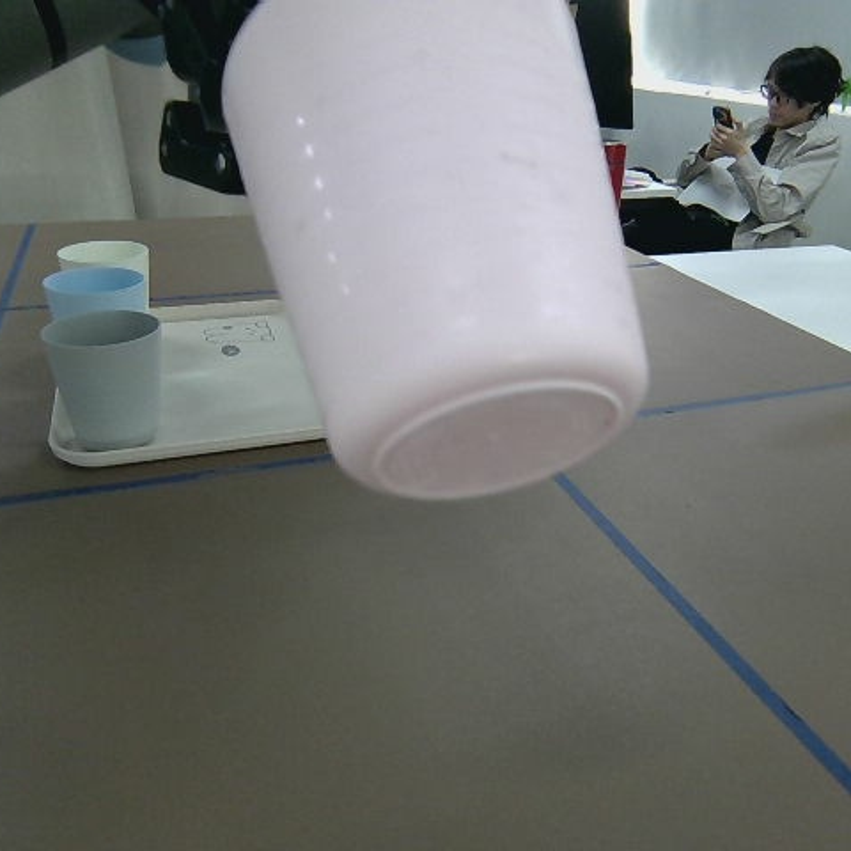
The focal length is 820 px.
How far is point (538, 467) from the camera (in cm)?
21.3
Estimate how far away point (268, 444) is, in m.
0.595
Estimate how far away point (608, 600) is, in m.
0.453
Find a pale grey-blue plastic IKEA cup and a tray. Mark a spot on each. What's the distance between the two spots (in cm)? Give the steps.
Pale grey-blue plastic IKEA cup: pixel (103, 353), depth ≈ 53.8 cm
Tray: pixel (233, 373), depth ≈ 71.0 cm
Difference across the image ≈ 3.8 cm
Depth difference = 71.0 - 53.8 = 17.2 cm
Distance = √(difference across the image² + depth difference²) = √(3.8² + 17.2²) = 17.6 cm
